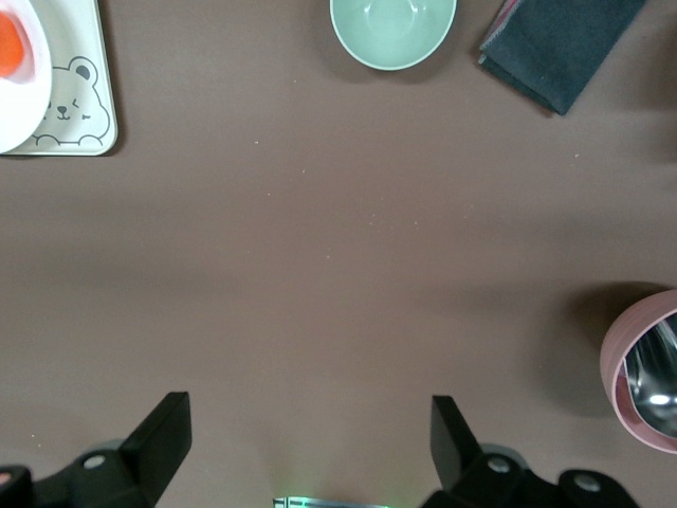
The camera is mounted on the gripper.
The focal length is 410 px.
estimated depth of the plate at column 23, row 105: 49.7 cm.
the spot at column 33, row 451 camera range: 67.4 cm.
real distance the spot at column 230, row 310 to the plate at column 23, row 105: 35.7 cm.
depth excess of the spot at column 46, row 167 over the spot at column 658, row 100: 8.2 cm.
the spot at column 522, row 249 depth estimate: 50.3 cm.
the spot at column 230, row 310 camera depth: 56.4 cm.
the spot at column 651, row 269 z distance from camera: 49.7 cm.
